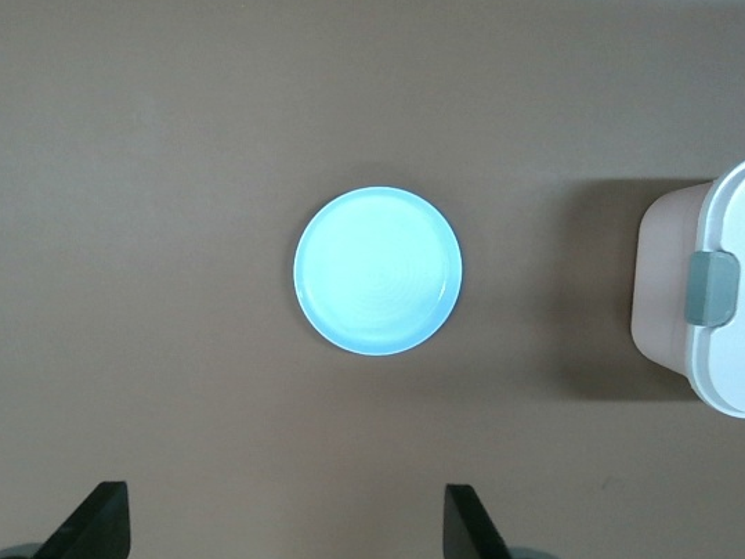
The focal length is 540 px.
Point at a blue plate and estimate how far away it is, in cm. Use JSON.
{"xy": [378, 263], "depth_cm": 60.5}
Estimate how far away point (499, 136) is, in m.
0.59
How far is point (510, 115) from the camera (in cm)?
59.1
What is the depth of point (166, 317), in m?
0.61
